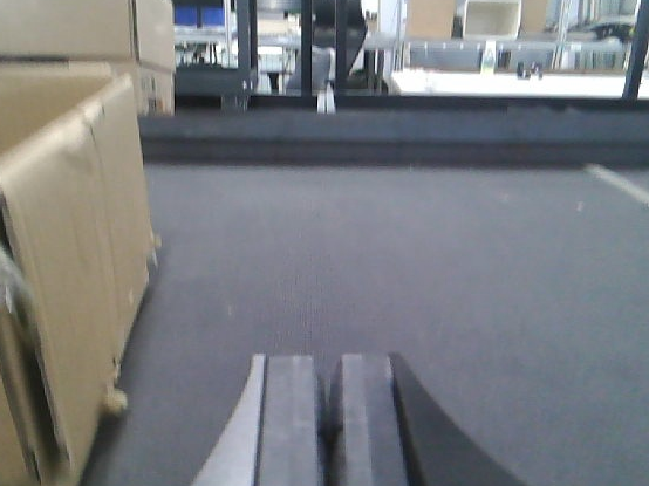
Operator: How much distance lies between the carton at column 40, row 280 and the surface at column 39, row 465, point to point? I need it in cm.
Robot: approx. 8.8 cm
Operator: For this image, determine the depth of the carton at column 40, row 280. I need it in cm.
Robot: approx. 25.0 cm
Operator: How far would I have to move to get from the surface at column 91, row 81 to the surface at column 415, row 276 in a straight line? I need it in cm.
Robot: approx. 34.6 cm
Operator: Estimate depth: the surface at column 39, row 465. I need it in cm.
Robot: approx. 26.8 cm
Operator: At what distance from the camera does the surface at column 258, row 223 appear? I need it in cm.
Robot: approx. 71.3 cm
